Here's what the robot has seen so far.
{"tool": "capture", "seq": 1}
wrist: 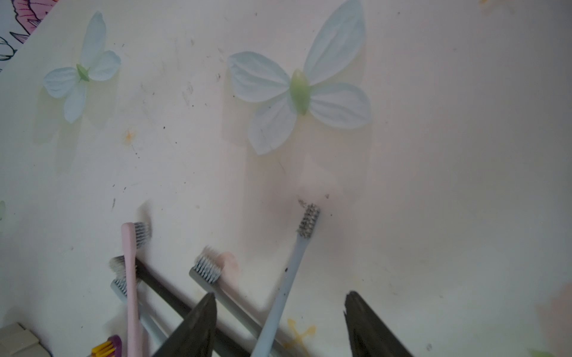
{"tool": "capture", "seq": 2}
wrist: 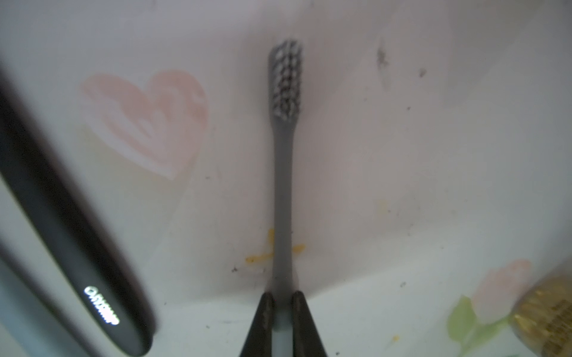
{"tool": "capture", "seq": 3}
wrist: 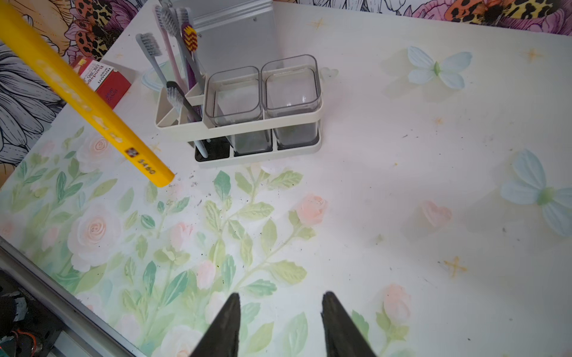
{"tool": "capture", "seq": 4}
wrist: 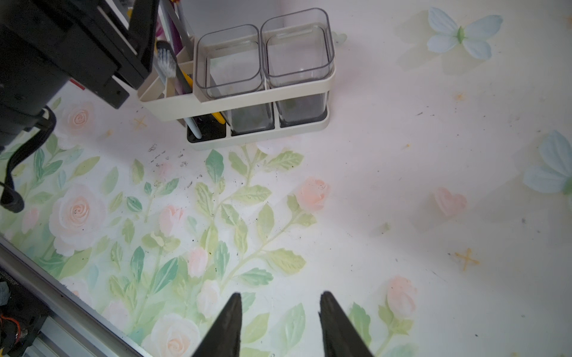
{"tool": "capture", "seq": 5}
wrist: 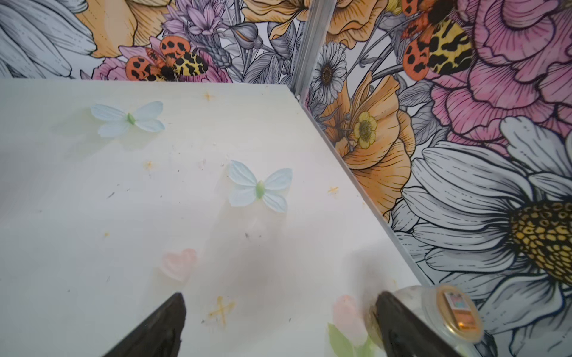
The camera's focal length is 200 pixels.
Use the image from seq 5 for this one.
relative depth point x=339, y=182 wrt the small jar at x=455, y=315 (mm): 198
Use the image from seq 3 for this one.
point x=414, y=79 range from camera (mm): 364
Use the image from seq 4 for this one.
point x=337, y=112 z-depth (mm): 314
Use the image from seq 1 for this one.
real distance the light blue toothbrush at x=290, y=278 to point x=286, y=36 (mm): 167
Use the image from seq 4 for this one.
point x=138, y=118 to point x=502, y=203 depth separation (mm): 115
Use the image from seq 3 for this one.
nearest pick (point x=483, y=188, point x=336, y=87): point x=483, y=188
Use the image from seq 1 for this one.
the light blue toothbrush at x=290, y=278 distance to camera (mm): 135
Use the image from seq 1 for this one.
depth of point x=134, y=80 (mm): 195
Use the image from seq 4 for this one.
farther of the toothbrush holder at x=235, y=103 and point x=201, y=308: point x=201, y=308
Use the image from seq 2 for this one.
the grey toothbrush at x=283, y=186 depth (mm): 80
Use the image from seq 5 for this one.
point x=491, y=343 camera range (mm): 271
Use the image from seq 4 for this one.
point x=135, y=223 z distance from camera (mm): 321
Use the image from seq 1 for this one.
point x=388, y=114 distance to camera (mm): 128
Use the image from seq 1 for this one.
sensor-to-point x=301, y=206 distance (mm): 138
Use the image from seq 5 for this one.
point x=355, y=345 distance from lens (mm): 215
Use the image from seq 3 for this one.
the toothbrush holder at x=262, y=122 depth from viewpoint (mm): 265
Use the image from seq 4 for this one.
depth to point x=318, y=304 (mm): 257
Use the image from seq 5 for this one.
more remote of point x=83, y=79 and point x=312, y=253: point x=83, y=79
